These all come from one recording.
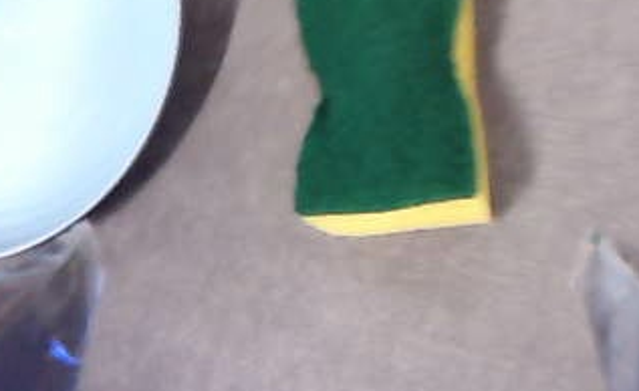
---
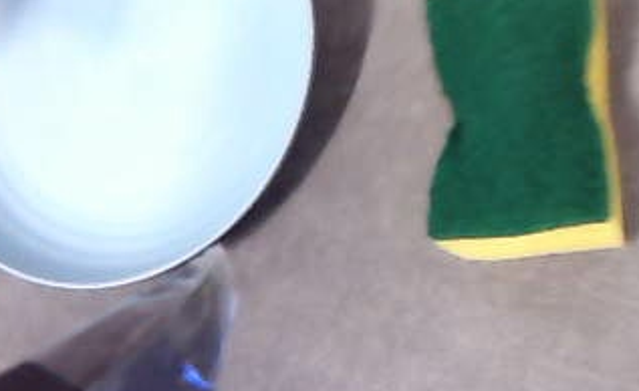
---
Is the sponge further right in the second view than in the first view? yes
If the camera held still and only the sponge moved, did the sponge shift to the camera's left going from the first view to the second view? no
